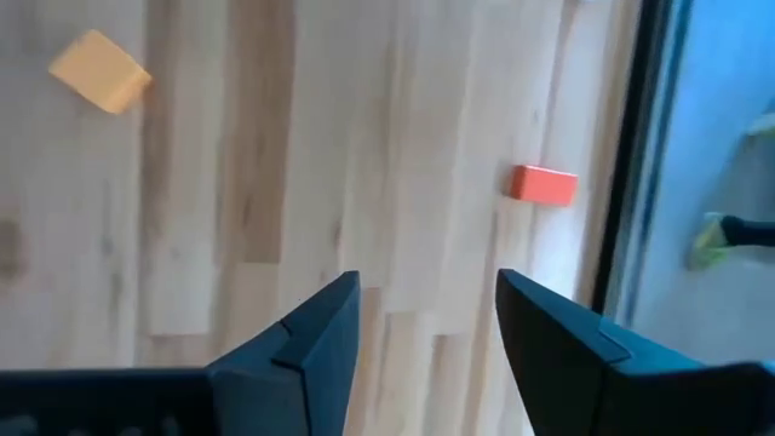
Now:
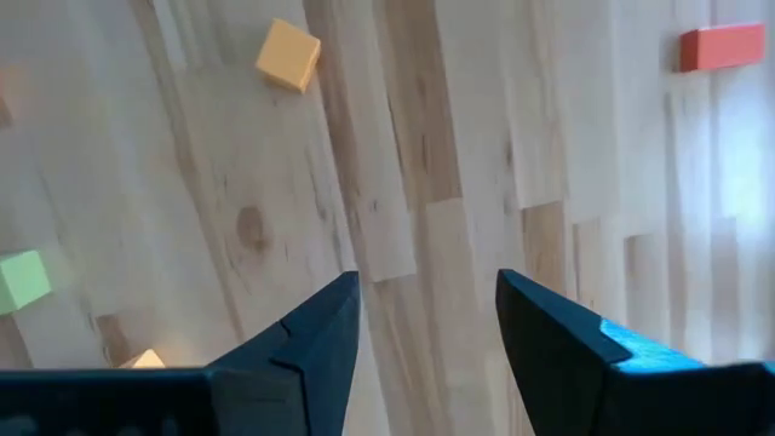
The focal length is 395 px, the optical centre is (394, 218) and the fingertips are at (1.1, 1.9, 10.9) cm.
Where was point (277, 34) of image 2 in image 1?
[89, 47]
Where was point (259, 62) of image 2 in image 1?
[55, 67]
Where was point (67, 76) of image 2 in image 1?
out of view
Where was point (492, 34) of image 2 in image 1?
[346, 120]
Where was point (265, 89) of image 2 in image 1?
[70, 95]
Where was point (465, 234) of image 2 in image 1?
[274, 302]
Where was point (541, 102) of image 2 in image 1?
[381, 193]
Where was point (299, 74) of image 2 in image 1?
[105, 95]
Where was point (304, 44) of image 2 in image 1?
[123, 65]
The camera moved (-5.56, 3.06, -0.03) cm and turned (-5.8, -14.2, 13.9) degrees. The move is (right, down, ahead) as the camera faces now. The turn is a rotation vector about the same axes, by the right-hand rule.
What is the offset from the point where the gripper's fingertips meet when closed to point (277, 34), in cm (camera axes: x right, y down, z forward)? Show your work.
Match in image 1: (89, 47)
Lens distortion: small
Corrected for the turn = (89, 47) rotated by (5.8, 14.2, -13.9) degrees = (183, 88)
Parallax in x = 183 - 277 = -94 px
Pixels from centre = 183 - 394 = -211 px
Depth = (focal length * move right - pixels from centre * move ahead) / parallax = (395 * (-5.56) - (-211) * (-0.03)) / (-94) = (-2196.2 - 6.33) / (-94) = -2202.53 / (-94) = 23.4 cm
Right of the camera ≈ -7.0 cm
Down from the camera ≈ -11.1 cm
From the fingertips = (right, down, depth) - fingertips = (-7.0, -11.1, 23.4) - (1.1, 1.9, 10.9) = (-8.1, -13.0, 12.5) cm
Is that point where the fingertips would close? no
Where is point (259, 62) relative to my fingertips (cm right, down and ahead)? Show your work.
Match in image 1: (55, 67)
Lens distortion: small
Corrected for the turn = (55, 67) rotated by (5.8, 14.2, -13.9) degrees = (164, 114)
Parallax in x = 164 - 259 = -95 px
Pixels from centre = 164 - 394 = -230 px
Depth = (focal length * move right - pixels from centre * move ahead) / parallax = (395 * (-5.56) - (-230) * (-0.03)) / (-95) = (-2196.2 - 6.9) / (-95) = -2203.1 / (-95) = 23.2 cm
Right of the camera = (x - centre x) * depth / focal length = (259 - 394) * 23.2 / 395 = -7.9 cm
Down from the camera = (y - centre y) * depth / focal length = (62 - 218) * 23.2 / 395 = -9.2 cm
From the fingertips = (right, down, depth) - fingertips = (-7.9, -9.2, 23.2) - (1.1, 1.9, 10.9) = (-9.0, -11.1, 12.3) cm
Is that point where the fingertips would close? no
